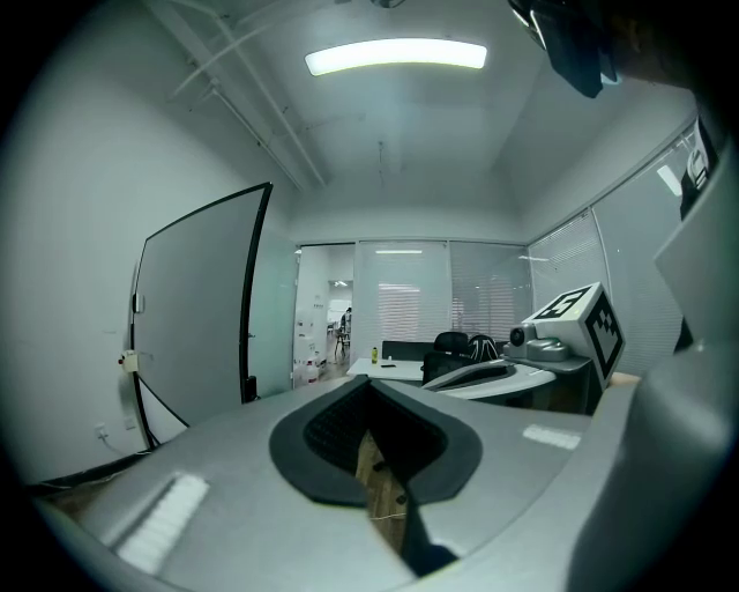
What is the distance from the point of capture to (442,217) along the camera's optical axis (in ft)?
7.547

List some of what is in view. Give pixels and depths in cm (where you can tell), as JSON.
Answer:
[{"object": "white desk", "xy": [388, 371], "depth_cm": 175.9}, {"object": "whiteboard", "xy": [196, 311]}, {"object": "long ceiling light", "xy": [395, 57]}]

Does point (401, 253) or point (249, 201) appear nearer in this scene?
point (249, 201)

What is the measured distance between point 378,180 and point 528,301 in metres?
2.933

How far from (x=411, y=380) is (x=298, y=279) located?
2.090 m

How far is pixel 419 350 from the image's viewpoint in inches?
81.90

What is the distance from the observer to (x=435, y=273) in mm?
2232

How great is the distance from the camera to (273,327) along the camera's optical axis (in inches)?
85.57

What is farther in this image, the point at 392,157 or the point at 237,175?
the point at 392,157

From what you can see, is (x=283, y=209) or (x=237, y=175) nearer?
(x=237, y=175)

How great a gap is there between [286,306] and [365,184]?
228.5 centimetres

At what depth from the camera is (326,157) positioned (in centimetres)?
224.3

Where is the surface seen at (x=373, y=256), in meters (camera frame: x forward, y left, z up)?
(2.407, -0.059, 0.533)

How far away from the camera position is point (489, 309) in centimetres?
209.1

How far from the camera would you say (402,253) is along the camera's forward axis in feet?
7.672

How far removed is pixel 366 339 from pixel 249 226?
6.640 feet

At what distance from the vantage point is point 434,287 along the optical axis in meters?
2.215

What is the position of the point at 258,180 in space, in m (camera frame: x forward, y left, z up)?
(1.845, 1.476, 1.503)
